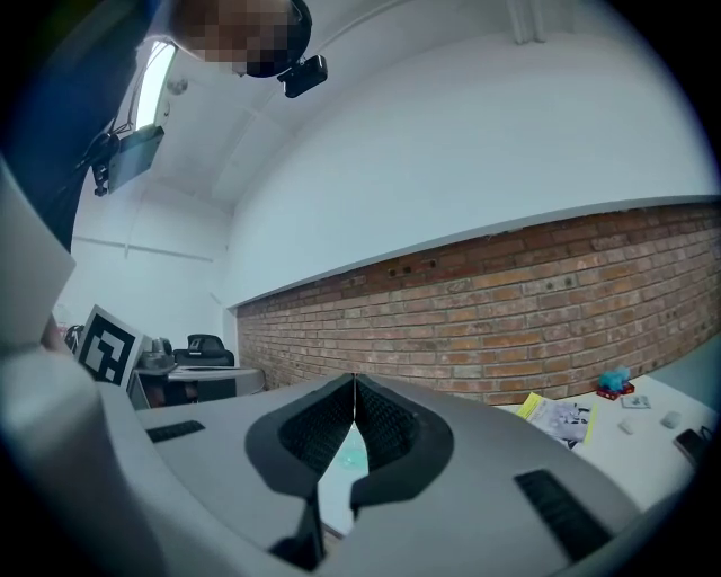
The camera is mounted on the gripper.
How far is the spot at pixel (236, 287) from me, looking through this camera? Its depth is about 178.3 cm.
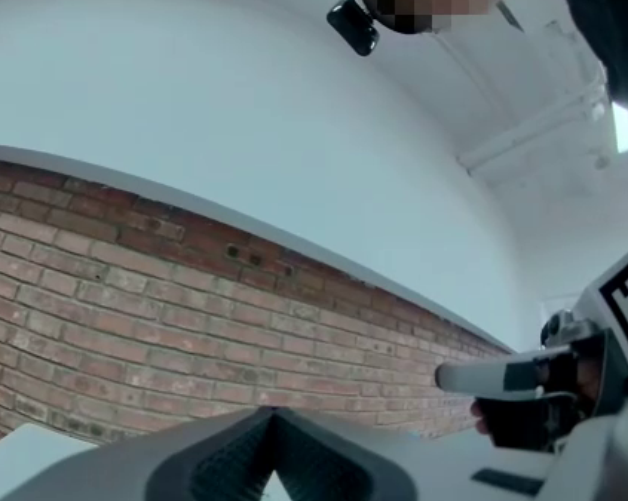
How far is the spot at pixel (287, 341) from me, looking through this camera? Its depth is about 64.9 cm.
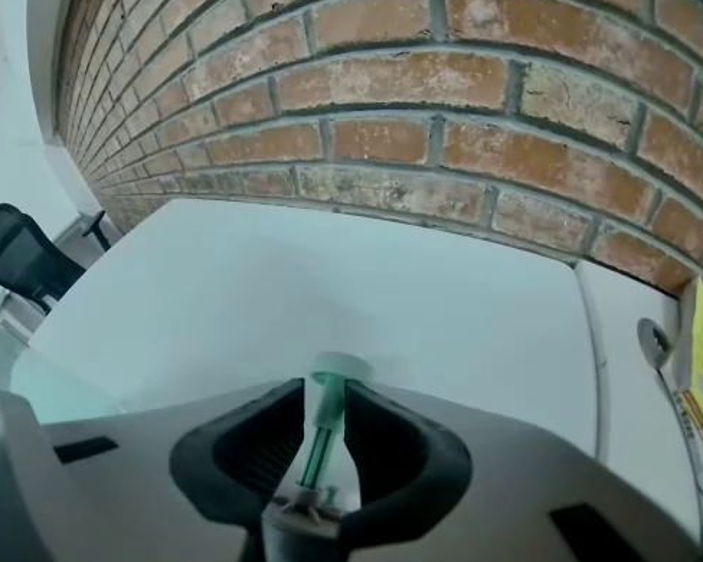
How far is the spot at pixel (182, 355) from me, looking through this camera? Its depth is about 16.8 cm.
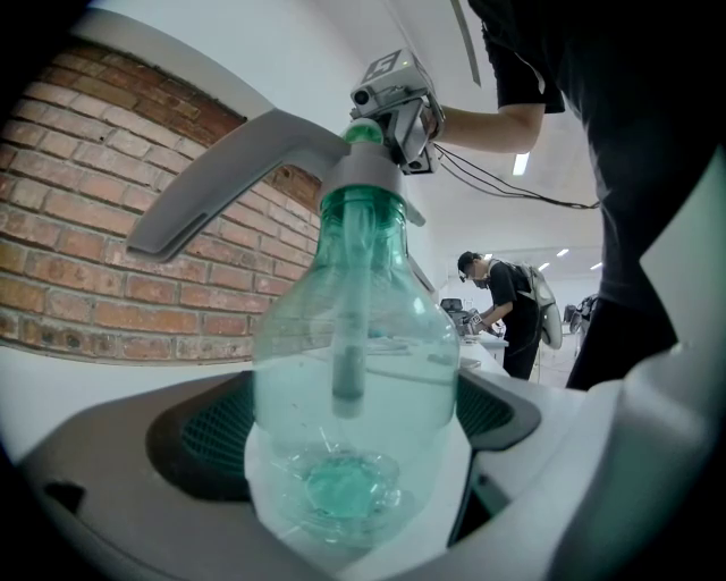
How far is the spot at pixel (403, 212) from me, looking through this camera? Its depth is about 11.4 cm.
